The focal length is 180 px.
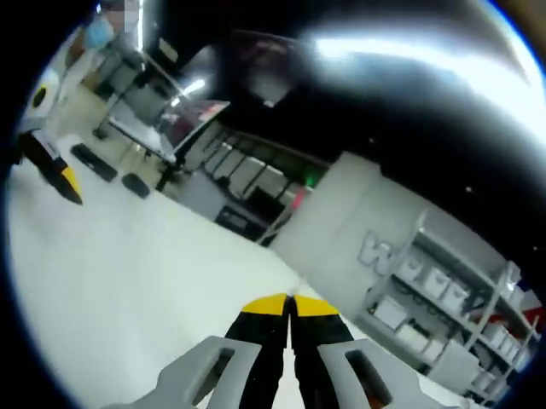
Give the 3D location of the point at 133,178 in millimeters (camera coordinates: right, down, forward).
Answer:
(-421, -91, 365)

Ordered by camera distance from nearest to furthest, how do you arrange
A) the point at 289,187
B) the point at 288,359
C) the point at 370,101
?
the point at 288,359 < the point at 370,101 < the point at 289,187

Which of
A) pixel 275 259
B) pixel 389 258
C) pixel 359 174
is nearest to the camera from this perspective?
pixel 275 259

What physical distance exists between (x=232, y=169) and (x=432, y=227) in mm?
4718

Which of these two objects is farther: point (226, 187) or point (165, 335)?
point (226, 187)

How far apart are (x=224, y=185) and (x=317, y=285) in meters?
1.990

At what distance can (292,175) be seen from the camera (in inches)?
158.21

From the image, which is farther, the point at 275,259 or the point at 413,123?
the point at 413,123

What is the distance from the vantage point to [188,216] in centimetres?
58.0

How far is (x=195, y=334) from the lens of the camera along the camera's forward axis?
185 millimetres

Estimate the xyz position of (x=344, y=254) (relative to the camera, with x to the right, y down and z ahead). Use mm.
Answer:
(872, 636, 2522)

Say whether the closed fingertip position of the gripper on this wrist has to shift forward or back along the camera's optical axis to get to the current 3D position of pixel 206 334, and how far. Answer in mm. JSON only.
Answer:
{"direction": "forward", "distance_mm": 73}

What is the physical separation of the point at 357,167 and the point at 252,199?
198.2 cm

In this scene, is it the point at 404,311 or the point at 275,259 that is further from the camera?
the point at 404,311

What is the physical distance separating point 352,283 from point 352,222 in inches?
36.20

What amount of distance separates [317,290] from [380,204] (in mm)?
1651

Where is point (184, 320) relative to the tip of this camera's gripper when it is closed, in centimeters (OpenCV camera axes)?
(-15.5, 10.1, 6.7)

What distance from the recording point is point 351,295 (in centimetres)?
225.4

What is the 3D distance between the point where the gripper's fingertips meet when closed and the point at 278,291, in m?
0.493

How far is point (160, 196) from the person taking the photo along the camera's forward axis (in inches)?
20.32

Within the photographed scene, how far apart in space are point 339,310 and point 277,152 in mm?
3753

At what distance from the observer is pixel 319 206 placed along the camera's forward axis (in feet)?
9.222

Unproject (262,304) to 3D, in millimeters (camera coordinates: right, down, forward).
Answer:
(-13, 52, 90)

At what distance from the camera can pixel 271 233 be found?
282.8 centimetres

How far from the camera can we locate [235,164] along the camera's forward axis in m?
4.731

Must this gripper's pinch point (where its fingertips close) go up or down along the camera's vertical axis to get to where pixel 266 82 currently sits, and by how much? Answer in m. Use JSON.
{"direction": "up", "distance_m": 0.452}

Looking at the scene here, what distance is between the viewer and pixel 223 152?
5022mm
